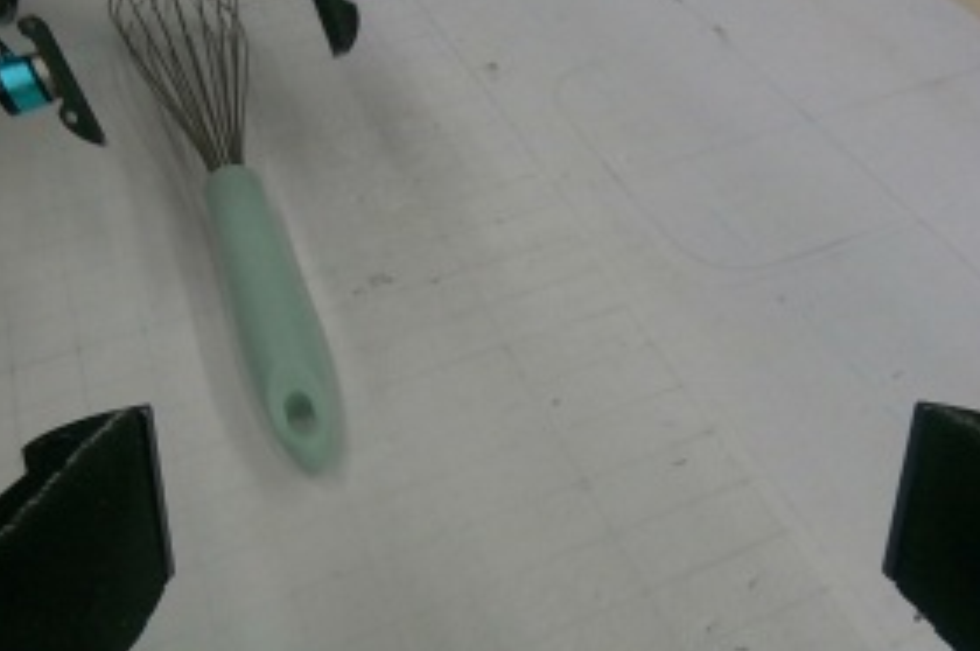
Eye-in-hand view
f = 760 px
1. Does the whisk at pixel 173,19 miss out on being the more distant of it and the pale green handle at pixel 281,341 from the lens?
no
2. Which of the whisk at pixel 173,19 or the pale green handle at pixel 281,341 would a wiper moving downward from the image's top border reach sooner?
the whisk
